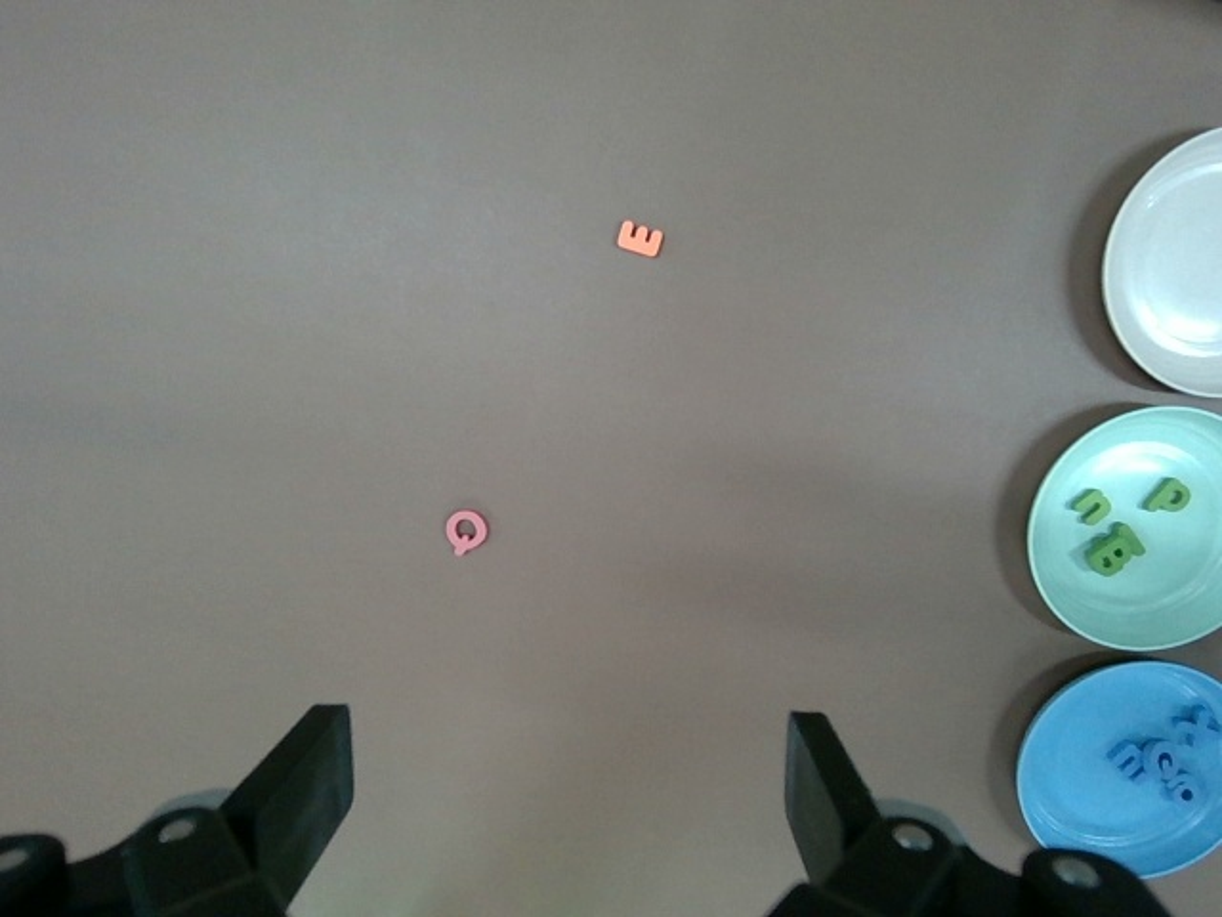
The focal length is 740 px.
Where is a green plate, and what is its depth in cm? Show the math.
Pixel: (1138, 587)
Endpoints: (1124, 415), (1124, 648)
Apparent size = 648 - 415 = 233 px
Physical size: about 18.9 cm
Depth = focal length * physical size / apparent size = 740 * 18.9 / 233 = 60.0 cm
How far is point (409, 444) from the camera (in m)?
0.60
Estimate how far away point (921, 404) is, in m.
0.59
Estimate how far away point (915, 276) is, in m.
0.57
